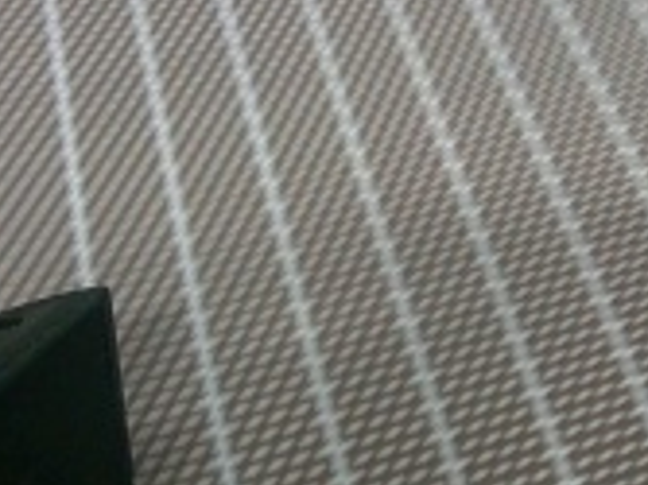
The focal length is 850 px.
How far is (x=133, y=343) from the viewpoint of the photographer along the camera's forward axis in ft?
0.362

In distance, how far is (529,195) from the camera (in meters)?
0.117

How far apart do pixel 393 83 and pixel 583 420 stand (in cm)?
5.8

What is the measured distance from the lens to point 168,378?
0.108 metres

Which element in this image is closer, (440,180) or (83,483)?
(83,483)

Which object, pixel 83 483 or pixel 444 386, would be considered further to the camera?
pixel 444 386

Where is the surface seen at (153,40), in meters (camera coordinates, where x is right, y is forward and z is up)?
(-0.025, 0.135, 0.030)

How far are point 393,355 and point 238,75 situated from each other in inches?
1.98

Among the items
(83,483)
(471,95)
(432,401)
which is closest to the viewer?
(83,483)

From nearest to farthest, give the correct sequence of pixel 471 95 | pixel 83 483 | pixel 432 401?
pixel 83 483 → pixel 432 401 → pixel 471 95

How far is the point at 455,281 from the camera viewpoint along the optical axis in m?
0.111

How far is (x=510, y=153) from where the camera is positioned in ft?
0.396

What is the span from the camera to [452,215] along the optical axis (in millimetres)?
116

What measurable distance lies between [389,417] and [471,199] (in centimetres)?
3.3

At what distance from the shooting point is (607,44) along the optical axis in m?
0.129

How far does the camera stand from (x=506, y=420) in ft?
0.331

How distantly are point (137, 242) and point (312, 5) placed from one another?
48mm

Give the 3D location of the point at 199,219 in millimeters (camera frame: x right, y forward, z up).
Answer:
(-16, 119, 3)

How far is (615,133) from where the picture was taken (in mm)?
121

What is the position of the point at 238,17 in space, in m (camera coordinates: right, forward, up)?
(-0.012, 0.136, 0.035)

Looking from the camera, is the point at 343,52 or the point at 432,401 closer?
the point at 432,401

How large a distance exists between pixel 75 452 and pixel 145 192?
49mm
